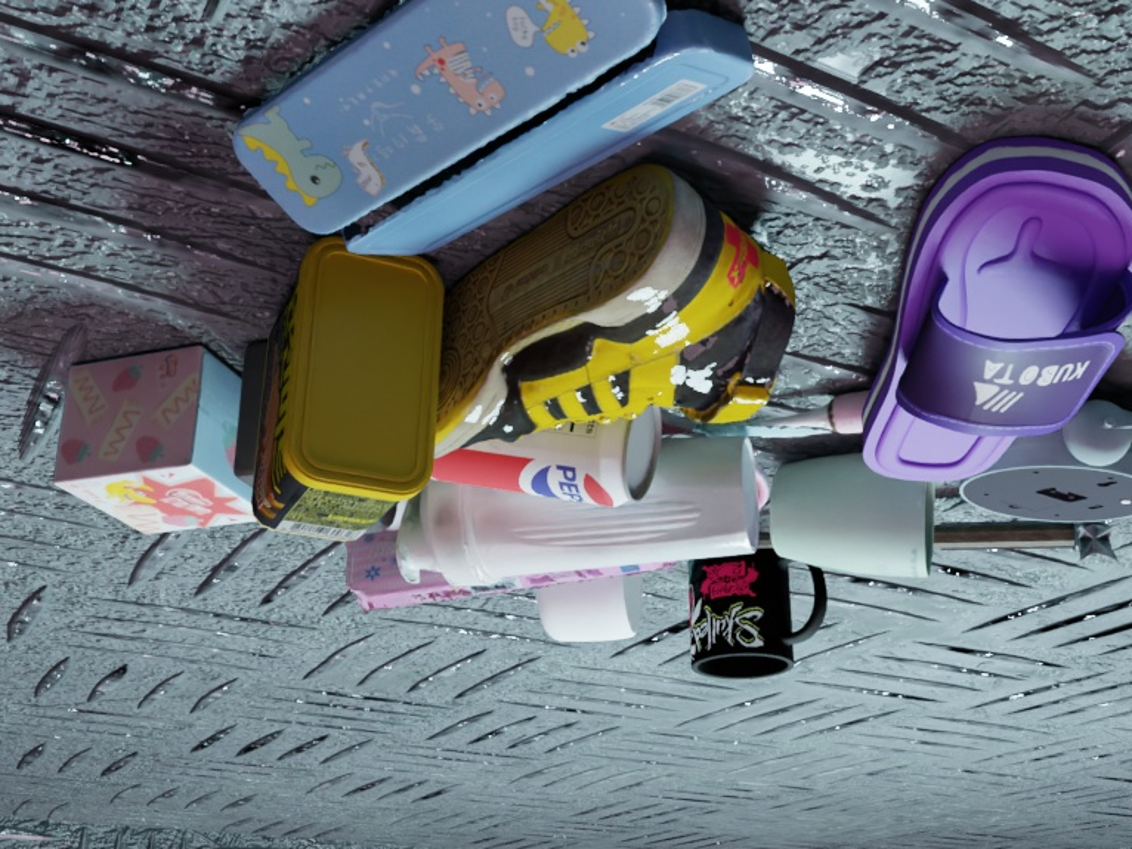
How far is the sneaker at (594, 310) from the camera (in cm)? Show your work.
Opposite edges: (443, 308), (796, 308)
True span parallel to the image plane ≈ 18.2 cm
Span in pixels = 796 − 443 = 353 px
Focal length ≈ 1360 px
Depth = focal length × true span / span in pixels = 1360 × 18.2 / 353 = 70.1 cm
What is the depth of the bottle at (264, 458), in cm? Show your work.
Opposite edges: (246, 347), (381, 528)
True span parallel to the image plane ≈ 14.0 cm
Span in pixels = √((381 − 246)² + (528 − 347)²) = 226 px
Depth = focal length × true span / span in pixels = 1360 × 14.0 / 226 = 84.2 cm
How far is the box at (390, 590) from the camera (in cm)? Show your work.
Opposite edges: (358, 605), (671, 563)
True span parallel to the image plane ≈ 22.0 cm
Span in pixels = √((671 − 358)² + (605 − 563)²) = 316 px
Depth = focal length × true span / span in pixels = 1360 × 22.0 / 316 = 94.7 cm
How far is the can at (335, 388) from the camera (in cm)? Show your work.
Opposite edges: (336, 236), (301, 535)
True span parallel to the image plane ≈ 15.6 cm
Span in pixels = √((336 − 301)² + (535 − 236)²) = 301 px
Depth = focal length × true span / span in pixels = 1360 × 15.6 / 301 = 70.5 cm
